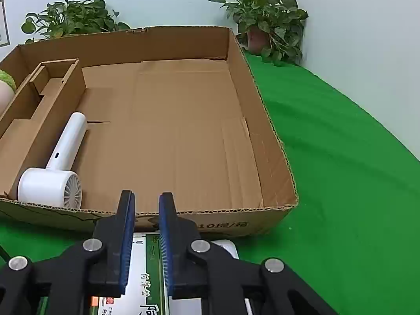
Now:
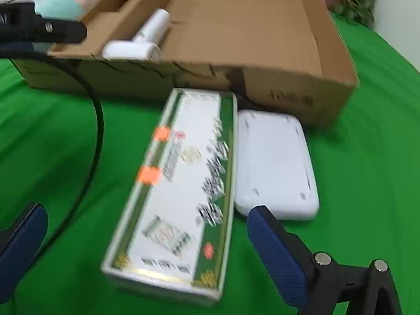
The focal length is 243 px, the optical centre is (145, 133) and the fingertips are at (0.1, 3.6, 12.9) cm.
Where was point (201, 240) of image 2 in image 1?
out of view
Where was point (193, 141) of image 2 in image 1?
[123, 309]
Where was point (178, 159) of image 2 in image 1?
out of view
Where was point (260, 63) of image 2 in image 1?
[186, 180]
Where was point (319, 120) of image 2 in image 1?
[256, 231]
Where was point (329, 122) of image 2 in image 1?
[268, 229]
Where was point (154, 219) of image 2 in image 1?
out of view
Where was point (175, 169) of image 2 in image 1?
out of view
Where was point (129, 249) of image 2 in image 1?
out of view
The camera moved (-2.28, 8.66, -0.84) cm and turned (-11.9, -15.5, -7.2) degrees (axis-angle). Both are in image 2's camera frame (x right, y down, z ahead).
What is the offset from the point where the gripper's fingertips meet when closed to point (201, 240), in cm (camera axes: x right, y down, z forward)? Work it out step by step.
Same point in image 1: out of view, so can't triangulate
Depth by eye ≈ 11.5 cm
Right of the camera ≈ 2.9 cm
Down from the camera ≈ 5.6 cm
Offset = (right, down, depth) - fingertips = (2.9, 5.6, 11.5) - (0.1, 3.6, 12.9) = (2.8, 2.0, -1.4) cm
If I closed now, would that point be between the fingertips? maybe
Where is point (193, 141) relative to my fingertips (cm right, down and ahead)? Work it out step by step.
Same point in image 1: (123, 309)
Lens distortion: too large to triangulate
Depth by eye ≈ 17.3 cm
Right of the camera = (x - centre x) * depth / focal length = (193 - 145) * 17.3 / 243 = 3.4 cm
Down from the camera = (y - centre y) * depth / focal length = (141 - 133) * 17.3 / 243 = 0.6 cm
Offset = (right, down, depth) - fingertips = (3.4, 0.6, 17.3) - (0.1, 3.6, 12.9) = (3.3, -3.0, 4.4) cm
If I closed now, would that point be between the fingertips? no
